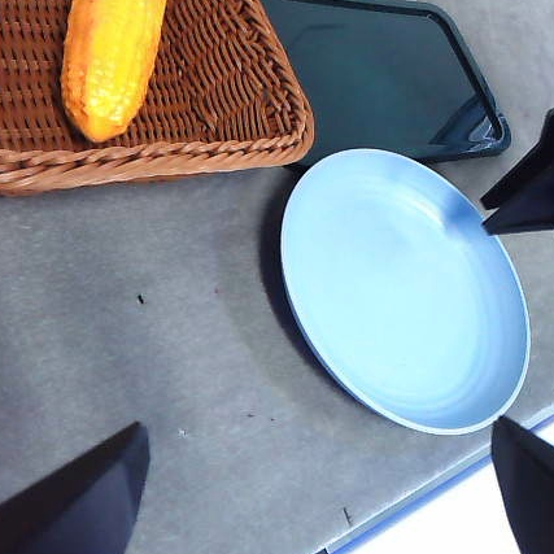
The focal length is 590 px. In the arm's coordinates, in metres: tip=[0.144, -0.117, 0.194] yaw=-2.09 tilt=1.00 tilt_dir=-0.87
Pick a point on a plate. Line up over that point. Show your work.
Plate: pixel (409, 305)
Where the gripper would land: (131, 553)
Error right in the picture: about 0.160 m
Error up in the picture: about 0.166 m
Picture right, in the arm's axes = (cos(yaw), sin(yaw)) = (cos(-2.09), sin(-2.09)) = (-0.496, -0.868)
Picture up, in the arm's axes = (-sin(yaw), cos(yaw)) = (0.868, -0.496)
Move = error right * picture right + error up * picture up = 0.160 * (-0.496, -0.868) + 0.166 * (0.868, -0.496) = (0.065, -0.221) m
New position = tip + move = (0.144, -0.117) + (0.065, -0.221) = (0.209, -0.338) m
Length of the move = sqrt(0.065^2 + (-0.221)^2) = 0.230 m
Lined up to begin with (within 0.02 m)? 0.230 >= 0.02, so no
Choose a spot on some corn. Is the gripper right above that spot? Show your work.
Corn: pixel (114, 21)
Where the gripper would land: (131, 553)
Error right in the picture: about -0.064 m
Error up in the picture: about 0.233 m
Picture right, in the arm's axes = (cos(yaw), sin(yaw)) = (cos(-2.09), sin(-2.09)) = (-0.496, -0.868)
Picture up, in the arm's axes = (-sin(yaw), cos(yaw)) = (0.868, -0.496)
Move = error right * picture right + error up * picture up = -0.064 * (-0.496, -0.868) + 0.233 * (0.868, -0.496) = (0.234, -0.060) m
New position = tip + move = (0.144, -0.117) + (0.234, -0.060) = (0.378, -0.177) m
Length of the move = sqrt(0.234^2 + (-0.060)^2) = 0.242 m
Lined up (within 0.02 m)? 0.242 >= 0.02, so no
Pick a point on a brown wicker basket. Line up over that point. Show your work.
Brown wicker basket: pixel (227, 108)
Where the gripper would land: (131, 553)
Error right in the picture: about 0.008 m
Error up in the picture: about 0.243 m
Picture right, in the arm's axes = (cos(yaw), sin(yaw)) = (cos(-2.09), sin(-2.09)) = (-0.496, -0.868)
Picture up, in the arm's axes = (-sin(yaw), cos(yaw)) = (0.868, -0.496)
Move = error right * picture right + error up * picture up = 0.008 * (-0.496, -0.868) + 0.243 * (0.868, -0.496) = (0.207, -0.127) m
New position = tip + move = (0.144, -0.117) + (0.207, -0.127) = (0.351, -0.244) m
Length of the move = sqrt(0.207^2 + (-0.127)^2) = 0.243 m
Lined up to begin with (within 0.02 m)? 0.243 >= 0.02, so no
